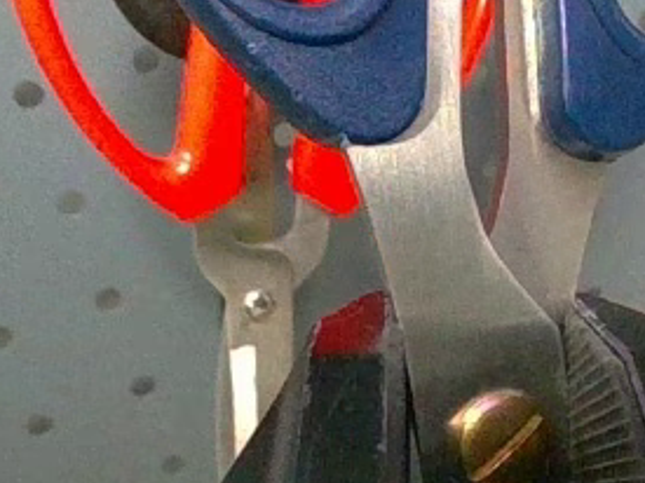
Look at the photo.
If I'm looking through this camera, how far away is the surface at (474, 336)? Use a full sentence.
Looking through the camera, the surface at (474, 336) is about 8.5 centimetres away.
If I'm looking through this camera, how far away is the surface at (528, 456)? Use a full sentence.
Looking through the camera, the surface at (528, 456) is about 8.8 centimetres away.
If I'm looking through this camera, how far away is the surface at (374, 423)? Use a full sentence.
Looking through the camera, the surface at (374, 423) is about 7.5 centimetres away.
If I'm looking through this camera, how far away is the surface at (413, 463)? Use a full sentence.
Looking through the camera, the surface at (413, 463) is about 8.8 centimetres away.
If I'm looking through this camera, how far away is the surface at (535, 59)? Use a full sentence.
Looking through the camera, the surface at (535, 59) is about 8.5 centimetres away.
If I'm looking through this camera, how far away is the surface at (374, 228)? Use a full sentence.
Looking through the camera, the surface at (374, 228) is about 8.5 centimetres away.
